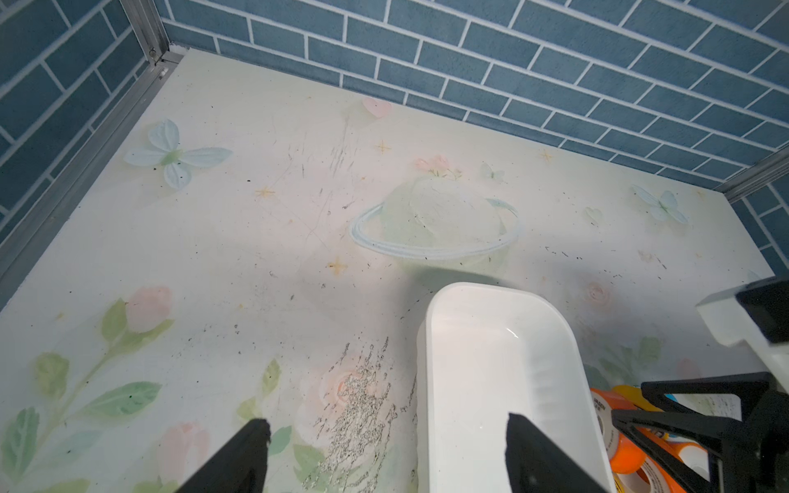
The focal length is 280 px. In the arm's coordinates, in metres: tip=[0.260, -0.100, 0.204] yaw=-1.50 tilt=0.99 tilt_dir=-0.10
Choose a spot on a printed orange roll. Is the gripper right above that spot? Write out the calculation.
Printed orange roll: at (626, 456)
Spot straight below the gripper: (334, 422)
Error right in the image ≈ 0.260 m
Error up in the image ≈ -0.026 m
Image right, in the arm's axes = (cos(yaw), sin(yaw)) = (cos(-1.50), sin(-1.50)) = (0.071, -0.997)
Image up, in the arm's axes = (-sin(yaw), cos(yaw)) = (0.997, 0.071)
Move = error right × image right + error up × image up = 0.260 × (0.071, -0.997) + (-0.026) × (0.997, 0.071) = (-0.007, -0.261) m
New position = tip + move = (0.260, -0.100) + (-0.007, -0.261) = (0.253, -0.361) m
Length of the move = √((-0.007)² + (-0.261)²) = 0.261 m
Lined up (within 0.02 m)? 0.261 ≥ 0.02, so no
